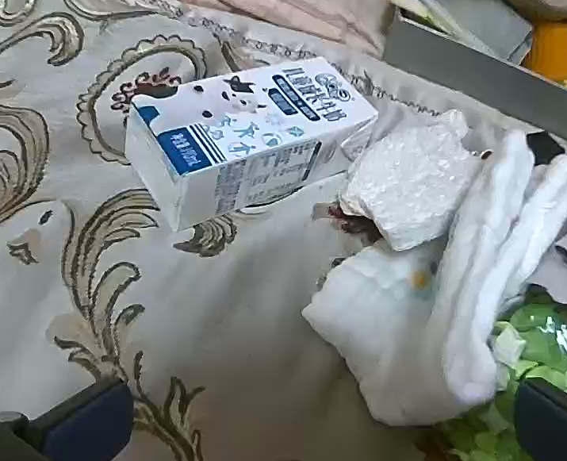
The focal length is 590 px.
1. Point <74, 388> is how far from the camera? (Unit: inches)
about 7.9 in
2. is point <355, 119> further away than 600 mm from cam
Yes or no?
no
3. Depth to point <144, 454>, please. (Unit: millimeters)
about 193 mm
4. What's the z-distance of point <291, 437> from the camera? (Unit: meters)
about 0.211 m
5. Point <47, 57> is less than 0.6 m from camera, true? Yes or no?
yes
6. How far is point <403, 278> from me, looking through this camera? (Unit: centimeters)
about 24.7 cm
